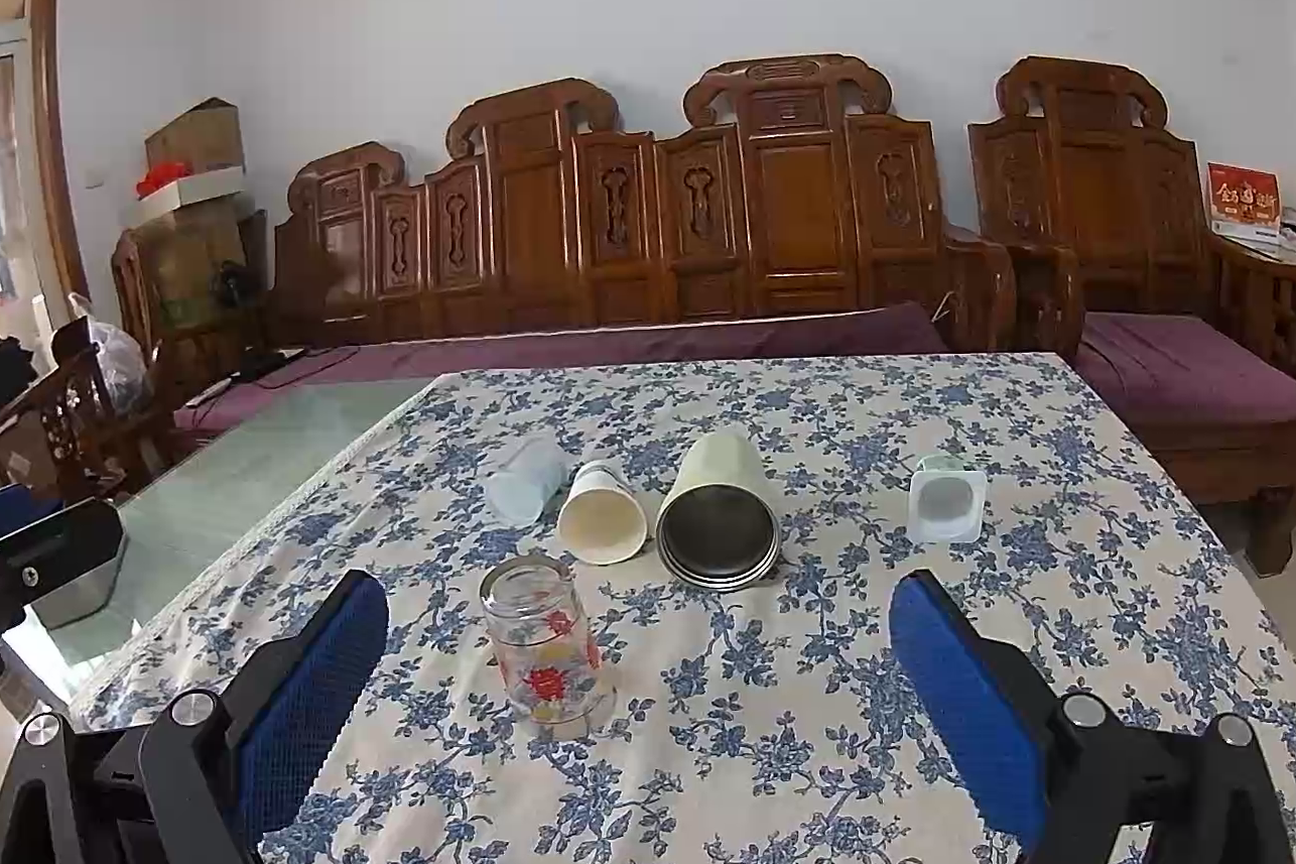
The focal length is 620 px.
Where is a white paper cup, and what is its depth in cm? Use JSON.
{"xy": [602, 516], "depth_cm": 50.0}
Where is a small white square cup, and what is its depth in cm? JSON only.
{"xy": [944, 502], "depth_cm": 45.2}
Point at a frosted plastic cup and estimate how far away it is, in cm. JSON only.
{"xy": [527, 482], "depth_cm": 57.0}
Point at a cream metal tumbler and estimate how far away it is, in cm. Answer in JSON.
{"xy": [721, 516], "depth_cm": 46.2}
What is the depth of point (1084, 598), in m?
0.356
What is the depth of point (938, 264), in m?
1.344
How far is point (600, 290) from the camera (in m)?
1.608
